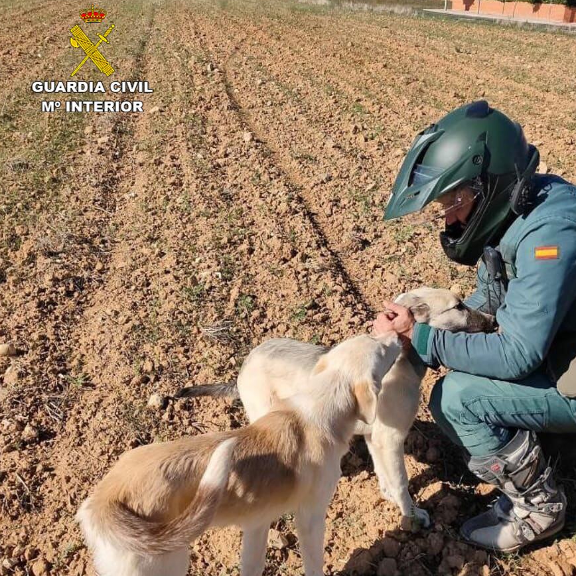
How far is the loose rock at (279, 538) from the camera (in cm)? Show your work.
Edge pixels: (267, 541), (288, 541)
Real size ≈ 11.5 cm
Size in pixels = 288 - 267 = 21 px
Focal length ≈ 640 px
Distance = focal length × real size / size in pixels = 640 × 11.5 / 21 = 350.5 cm
